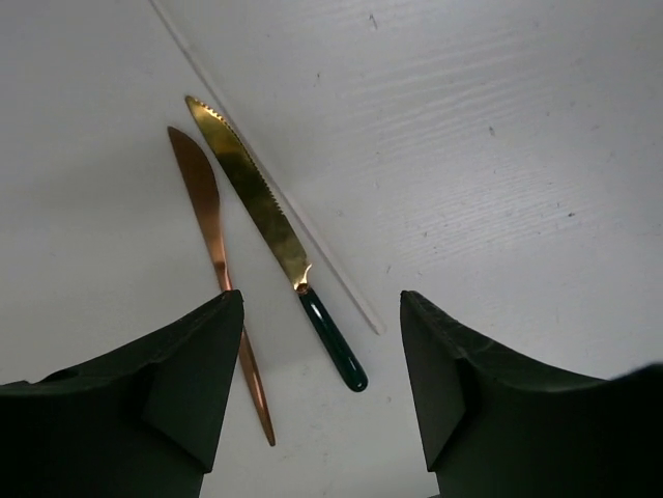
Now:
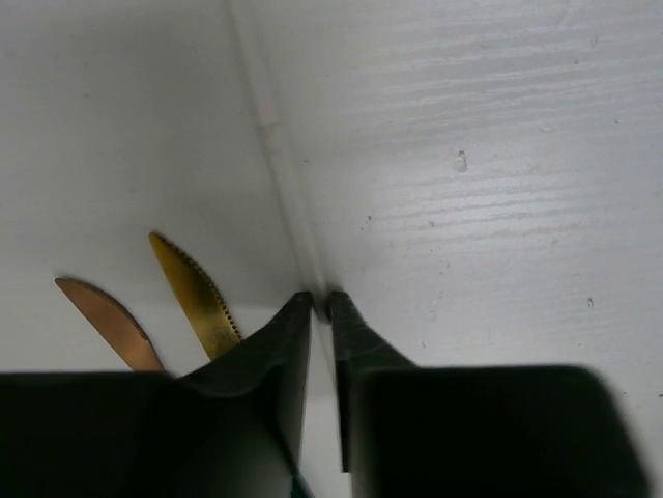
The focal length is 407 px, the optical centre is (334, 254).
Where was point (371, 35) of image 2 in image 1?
out of view
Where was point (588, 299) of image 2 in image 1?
[489, 127]
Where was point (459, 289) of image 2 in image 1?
[393, 129]
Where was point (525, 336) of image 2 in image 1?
[452, 167]
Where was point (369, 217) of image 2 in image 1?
[318, 74]
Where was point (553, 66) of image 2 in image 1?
out of view
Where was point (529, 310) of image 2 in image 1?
[449, 142]
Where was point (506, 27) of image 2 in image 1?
out of view
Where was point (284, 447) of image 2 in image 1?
on the gripper
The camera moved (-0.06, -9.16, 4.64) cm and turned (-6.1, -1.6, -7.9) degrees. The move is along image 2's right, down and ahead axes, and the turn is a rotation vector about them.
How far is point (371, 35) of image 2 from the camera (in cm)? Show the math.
Same point in image 1: out of view, so can't triangulate
Depth by eye ≈ 10.5 cm
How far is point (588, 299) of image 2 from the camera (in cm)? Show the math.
Same point in image 1: (489, 127)
Lens distortion: small
Corrected for the turn = (489, 127) rotated by (6.1, 1.6, 7.9) degrees = (528, 101)
Disparity in y = 101 - 299 = -198 px
Pixels from centre = 101 - 254 = -153 px
Depth = (focal length * move down - pixels from centre * move ahead) / disparity = (407 * (-9.16) - (-153) * 4.64) / (-198) = (-3728.12 - (-709.92)) / (-198) = -3018.2 / (-198) = 15.2 cm
